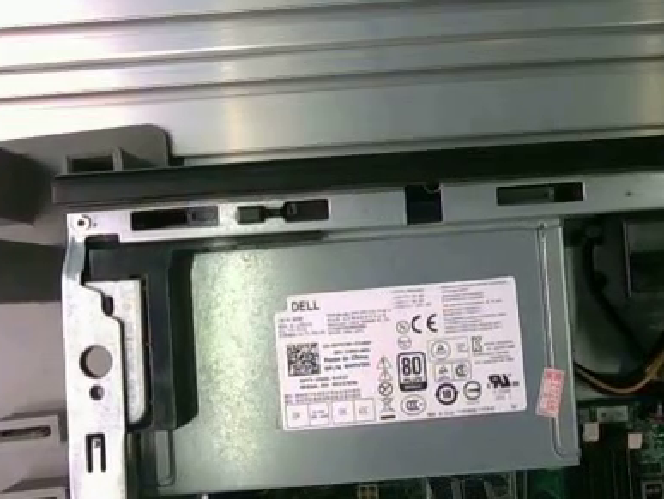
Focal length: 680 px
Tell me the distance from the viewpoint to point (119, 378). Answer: 208 mm.
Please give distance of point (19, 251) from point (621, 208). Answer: 279 mm.
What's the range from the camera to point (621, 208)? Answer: 199 mm.
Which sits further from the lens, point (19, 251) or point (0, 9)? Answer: Point (0, 9).
